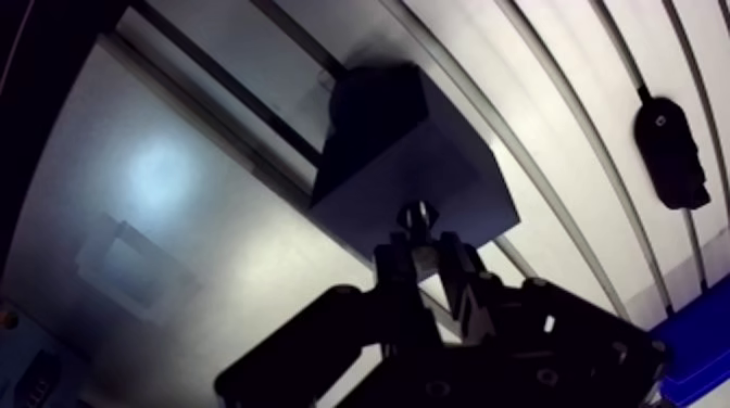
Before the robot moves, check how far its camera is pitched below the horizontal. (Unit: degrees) 56
